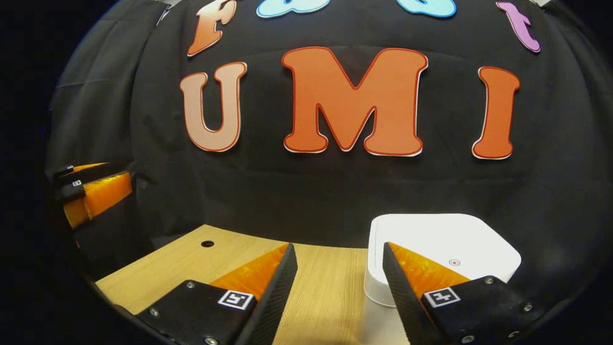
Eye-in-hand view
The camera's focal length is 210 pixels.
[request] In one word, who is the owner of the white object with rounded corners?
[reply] Unknown
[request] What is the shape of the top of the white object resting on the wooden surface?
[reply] It is roughly rectangular with rounded corners.
[request] Which of these is closer to the viewer: the spot at pixel (184, 236) or the spot at pixel (497, 215)?
[reply] the spot at pixel (497, 215)
[request] How far back from the lens is the wooden desk at pixel (322, 280)?
[reply] 45.7 centimetres
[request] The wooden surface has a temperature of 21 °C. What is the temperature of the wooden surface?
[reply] 21 °C
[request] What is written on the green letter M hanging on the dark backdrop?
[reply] The letter M is orange, with no visible writing.
